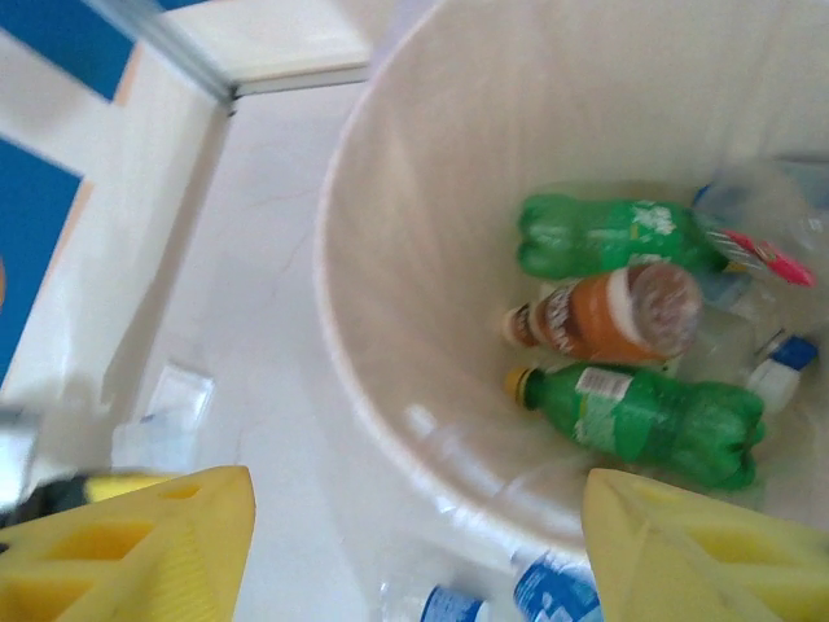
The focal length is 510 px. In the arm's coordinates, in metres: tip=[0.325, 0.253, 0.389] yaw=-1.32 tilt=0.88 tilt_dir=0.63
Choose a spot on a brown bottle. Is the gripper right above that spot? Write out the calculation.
Brown bottle: at (602, 314)
Where the gripper would land: (538, 490)
Error right in the picture ≈ 0.025 m
Error up in the picture ≈ 0.096 m
Picture right, in the arm's axes = (cos(yaw), sin(yaw)) = (cos(-1.32), sin(-1.32)) = (0.248, -0.969)
Picture up, in the arm's axes = (-sin(yaw), cos(yaw)) = (0.969, 0.248)
Move = error right × picture right + error up × picture up = 0.025 × (0.248, -0.969) + 0.096 × (0.969, 0.248) = (0.099, 0.000) m
New position = tip + move = (0.325, 0.253) + (0.099, 0.000) = (0.424, 0.253) m
Length of the move = √(0.099² + 0.000²) = 0.099 m
Lined up (within 0.02 m)? 0.099 ≥ 0.02, so no
